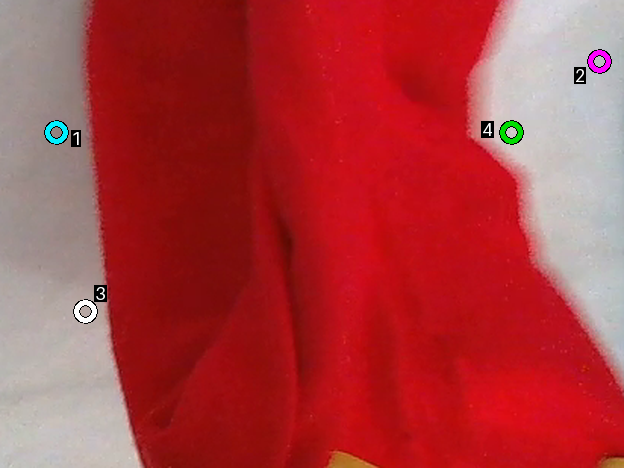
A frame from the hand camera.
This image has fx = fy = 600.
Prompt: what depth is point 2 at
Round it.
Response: 44 cm

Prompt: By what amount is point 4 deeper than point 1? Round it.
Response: 18 cm

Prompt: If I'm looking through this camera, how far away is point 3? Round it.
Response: 23 cm

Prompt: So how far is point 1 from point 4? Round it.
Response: 28 cm

